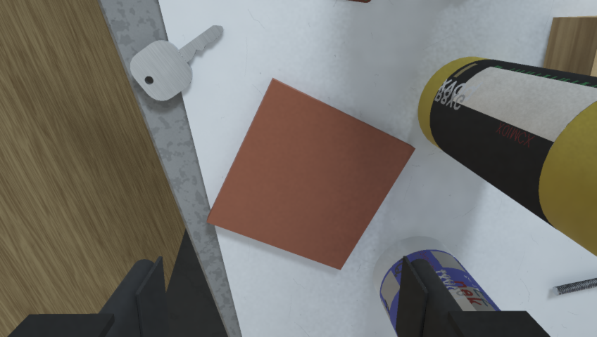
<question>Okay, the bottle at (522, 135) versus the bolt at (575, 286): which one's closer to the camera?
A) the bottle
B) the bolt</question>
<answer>A)</answer>
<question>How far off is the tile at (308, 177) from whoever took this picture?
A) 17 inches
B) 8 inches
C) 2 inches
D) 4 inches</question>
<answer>B)</answer>
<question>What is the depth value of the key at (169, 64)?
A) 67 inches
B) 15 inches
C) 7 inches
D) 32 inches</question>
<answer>C)</answer>
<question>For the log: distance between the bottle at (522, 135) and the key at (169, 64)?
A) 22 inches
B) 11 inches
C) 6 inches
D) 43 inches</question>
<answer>C)</answer>
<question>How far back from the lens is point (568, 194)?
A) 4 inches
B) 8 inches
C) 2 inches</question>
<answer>A)</answer>
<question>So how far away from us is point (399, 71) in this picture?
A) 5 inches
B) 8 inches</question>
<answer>B)</answer>
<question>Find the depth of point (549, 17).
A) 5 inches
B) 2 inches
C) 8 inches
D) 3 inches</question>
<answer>C)</answer>
